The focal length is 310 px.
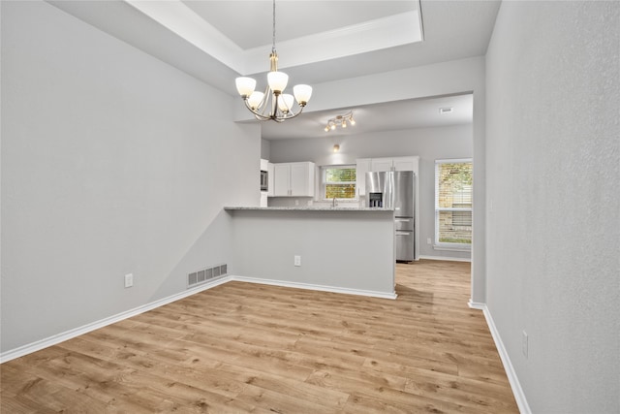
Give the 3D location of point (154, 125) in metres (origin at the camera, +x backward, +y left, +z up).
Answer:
(-3.19, 1.58, 0.83)

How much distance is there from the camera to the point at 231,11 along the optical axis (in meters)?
2.85

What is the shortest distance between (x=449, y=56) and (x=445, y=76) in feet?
0.62

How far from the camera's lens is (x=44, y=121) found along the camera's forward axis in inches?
90.6

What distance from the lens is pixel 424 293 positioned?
3760mm

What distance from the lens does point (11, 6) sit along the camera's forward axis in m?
2.11

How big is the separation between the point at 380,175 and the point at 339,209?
2.90m

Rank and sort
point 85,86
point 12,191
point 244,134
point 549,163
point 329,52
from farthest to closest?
1. point 244,134
2. point 329,52
3. point 85,86
4. point 12,191
5. point 549,163

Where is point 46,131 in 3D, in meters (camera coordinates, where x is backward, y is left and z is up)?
(-2.31, 1.94, 0.56)

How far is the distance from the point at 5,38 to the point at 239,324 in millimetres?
2639

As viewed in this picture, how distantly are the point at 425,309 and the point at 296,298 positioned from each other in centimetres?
136

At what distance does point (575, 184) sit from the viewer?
97 centimetres

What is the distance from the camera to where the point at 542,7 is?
1.31 m

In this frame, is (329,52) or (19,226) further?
(329,52)

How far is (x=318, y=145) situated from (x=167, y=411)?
6364mm

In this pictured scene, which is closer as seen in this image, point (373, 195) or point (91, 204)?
point (91, 204)

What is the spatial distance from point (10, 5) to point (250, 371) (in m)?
2.89

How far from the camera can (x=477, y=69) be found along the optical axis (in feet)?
10.4

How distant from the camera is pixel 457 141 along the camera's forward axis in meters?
6.23

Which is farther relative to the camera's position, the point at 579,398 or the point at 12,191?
the point at 12,191

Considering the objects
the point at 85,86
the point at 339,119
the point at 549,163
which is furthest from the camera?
the point at 339,119

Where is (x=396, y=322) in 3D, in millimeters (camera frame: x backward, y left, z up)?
(-2775, -766, -1018)

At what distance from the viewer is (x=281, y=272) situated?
161 inches
